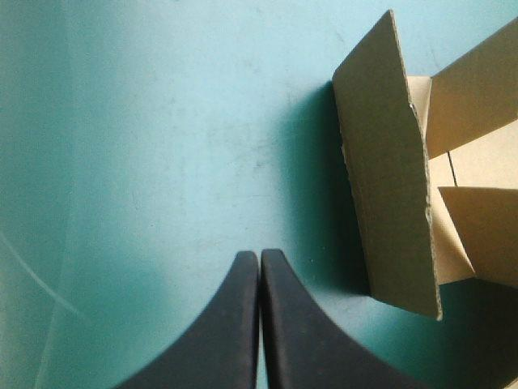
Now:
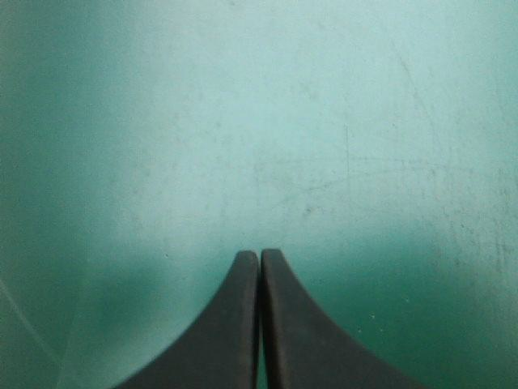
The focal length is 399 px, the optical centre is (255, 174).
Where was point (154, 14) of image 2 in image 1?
[110, 15]
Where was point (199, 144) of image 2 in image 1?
[157, 117]
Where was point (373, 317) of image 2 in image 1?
[324, 250]
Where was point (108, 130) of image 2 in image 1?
[79, 112]
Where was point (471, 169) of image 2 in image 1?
hidden
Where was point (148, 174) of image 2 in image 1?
[115, 144]
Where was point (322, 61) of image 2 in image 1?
[262, 39]
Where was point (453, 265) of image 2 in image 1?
hidden
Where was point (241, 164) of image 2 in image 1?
[195, 131]
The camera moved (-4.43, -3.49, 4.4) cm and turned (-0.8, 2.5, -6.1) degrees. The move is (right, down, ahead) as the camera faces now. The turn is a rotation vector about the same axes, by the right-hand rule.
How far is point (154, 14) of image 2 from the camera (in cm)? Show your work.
Match in image 1: (110, 15)
Lens distortion: small
Without the rotation = (110, 15) rotated by (0.8, -2.5, 6.1) degrees = (108, -10)
Disparity in x = 108 - 154 = -46 px
Pixels from centre = 108 - 255 = -147 px
Depth = (focal length × move right - pixels from centre × move ahead) / disparity = (399 × (-4.43) - (-147) × 4.4) / (-46) = (-1767.57 - (-646.8)) / (-46) = -1120.77 / (-46) = 24.4 cm
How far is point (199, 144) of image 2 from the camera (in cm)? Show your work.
Match in image 1: (157, 117)
Lens distortion: small
Without the rotation = (157, 117) rotated by (0.8, -2.5, 6.1) degrees = (145, 99)
Disparity in x = 145 - 199 = -54 px
Pixels from centre = 145 - 255 = -110 px
Depth = (focal length × move right - pixels from centre × move ahead) / disparity = (399 × (-4.43) - (-110) × 4.4) / (-54) = (-1767.57 - (-484)) / (-54) = -1283.57 / (-54) = 23.8 cm
